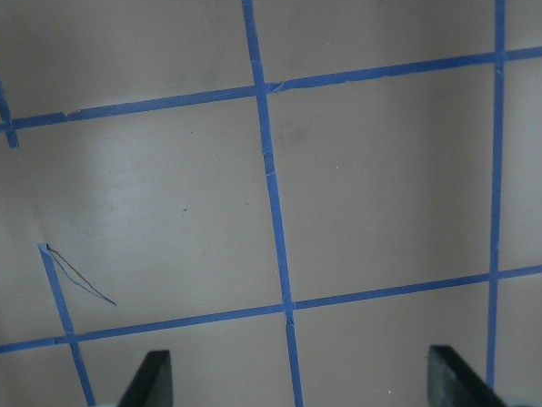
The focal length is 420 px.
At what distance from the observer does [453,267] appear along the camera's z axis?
0.481m

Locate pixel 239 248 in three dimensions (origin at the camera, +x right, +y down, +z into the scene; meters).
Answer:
(-0.034, 0.049, 0.458)

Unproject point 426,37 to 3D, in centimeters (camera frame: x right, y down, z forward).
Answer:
(15.0, -16.1, 40.7)

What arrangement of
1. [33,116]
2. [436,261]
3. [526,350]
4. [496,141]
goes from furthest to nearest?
1. [526,350]
2. [436,261]
3. [496,141]
4. [33,116]

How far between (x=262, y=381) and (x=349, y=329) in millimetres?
124

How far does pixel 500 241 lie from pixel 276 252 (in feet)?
0.834

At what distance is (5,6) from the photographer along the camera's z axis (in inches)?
14.78

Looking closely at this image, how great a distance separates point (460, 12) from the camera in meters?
0.402

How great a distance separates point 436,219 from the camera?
1.517ft

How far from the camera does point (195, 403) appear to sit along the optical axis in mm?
511

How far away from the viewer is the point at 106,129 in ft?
1.353

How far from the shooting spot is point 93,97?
403 millimetres

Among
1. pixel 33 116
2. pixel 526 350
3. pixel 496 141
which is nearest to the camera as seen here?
pixel 33 116

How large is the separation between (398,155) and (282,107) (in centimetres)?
13.2

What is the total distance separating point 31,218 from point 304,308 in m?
0.308

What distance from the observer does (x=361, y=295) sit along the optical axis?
48.3 centimetres

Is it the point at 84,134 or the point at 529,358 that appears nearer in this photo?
the point at 84,134

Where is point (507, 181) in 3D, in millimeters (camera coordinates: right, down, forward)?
(256, -24, 455)

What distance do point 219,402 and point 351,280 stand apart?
0.221 meters

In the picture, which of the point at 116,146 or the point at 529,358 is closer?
the point at 116,146

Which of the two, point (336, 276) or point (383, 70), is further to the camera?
point (336, 276)

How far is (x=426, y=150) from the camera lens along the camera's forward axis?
1.441ft

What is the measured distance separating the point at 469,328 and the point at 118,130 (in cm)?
45.6
